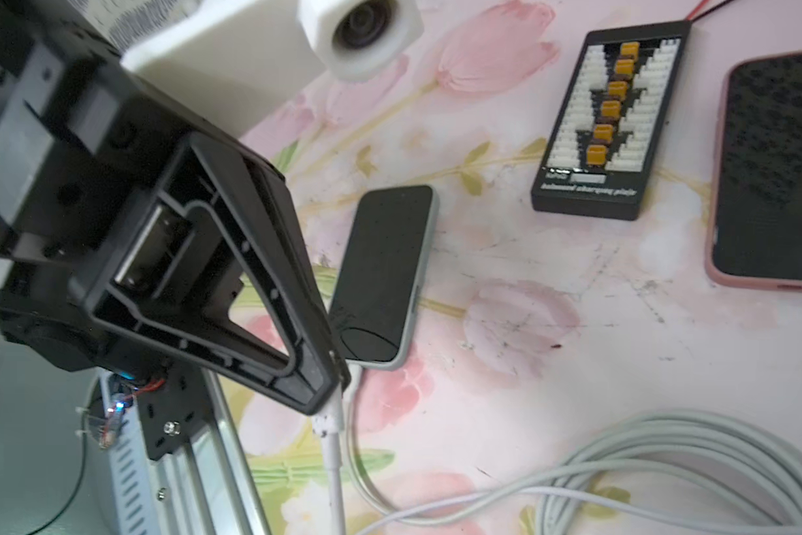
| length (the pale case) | 150 millimeters |
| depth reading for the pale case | 348 millimeters |
